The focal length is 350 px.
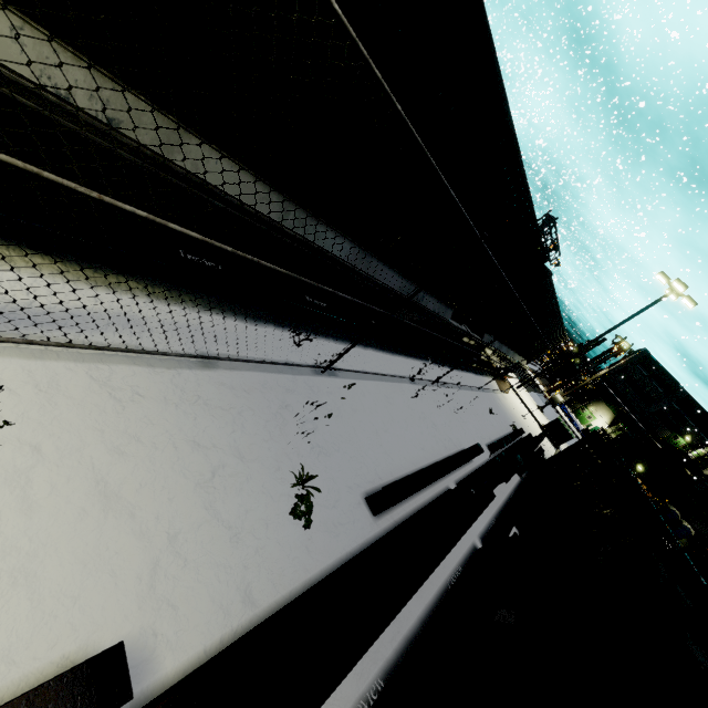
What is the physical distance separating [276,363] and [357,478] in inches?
75.5

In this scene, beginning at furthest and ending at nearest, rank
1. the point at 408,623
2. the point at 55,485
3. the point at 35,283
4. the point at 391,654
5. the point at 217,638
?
the point at 408,623 > the point at 391,654 > the point at 35,283 > the point at 217,638 > the point at 55,485

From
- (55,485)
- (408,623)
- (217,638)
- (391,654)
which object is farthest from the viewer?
(408,623)

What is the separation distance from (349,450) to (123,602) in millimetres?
3151

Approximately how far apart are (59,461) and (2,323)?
1139 mm

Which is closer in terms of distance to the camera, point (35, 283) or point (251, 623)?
point (251, 623)

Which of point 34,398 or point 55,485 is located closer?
point 55,485

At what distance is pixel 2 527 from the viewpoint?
2045 millimetres

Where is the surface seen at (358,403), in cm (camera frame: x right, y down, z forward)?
(9, 86, 619)

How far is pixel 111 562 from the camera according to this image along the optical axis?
2.31 metres

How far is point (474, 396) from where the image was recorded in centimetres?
1319

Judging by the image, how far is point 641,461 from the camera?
4509 cm

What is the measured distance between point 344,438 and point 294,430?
978mm

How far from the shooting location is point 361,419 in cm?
588

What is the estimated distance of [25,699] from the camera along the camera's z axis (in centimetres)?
151

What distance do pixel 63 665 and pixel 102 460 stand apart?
1.18m

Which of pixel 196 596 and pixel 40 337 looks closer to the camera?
pixel 196 596

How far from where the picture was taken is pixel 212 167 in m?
3.04

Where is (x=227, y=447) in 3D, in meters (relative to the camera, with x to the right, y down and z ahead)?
(-1.26, 0.93, 3.53)

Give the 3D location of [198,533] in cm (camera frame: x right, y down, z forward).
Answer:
(-124, 144, 283)

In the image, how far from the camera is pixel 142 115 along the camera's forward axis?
2.53m

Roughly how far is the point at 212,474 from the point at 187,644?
1.23m

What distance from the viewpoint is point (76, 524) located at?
2.29 m
